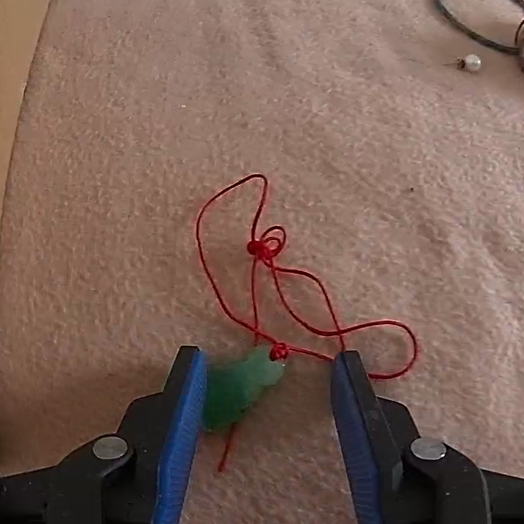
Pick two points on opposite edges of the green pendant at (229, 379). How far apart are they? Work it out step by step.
Actual span ~ 1.5 cm
Endpoints: (216, 365), (253, 403)
Span in pixels = sqrt((253 - 216)**2 + (403 - 365)**2) = 53 px
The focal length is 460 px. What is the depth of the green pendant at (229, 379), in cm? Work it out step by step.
Distance = focal length * actual span / span in pixels = 460 * 1.5 / 53 = 13.0 cm
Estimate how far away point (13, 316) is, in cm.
13.0
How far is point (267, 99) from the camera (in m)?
0.170
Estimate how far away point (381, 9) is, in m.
0.202
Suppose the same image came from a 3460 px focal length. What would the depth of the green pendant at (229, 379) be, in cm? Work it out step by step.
Distance = focal length * actual span / span in pixels = 3460 * 1.5 / 53 = 97.9 cm
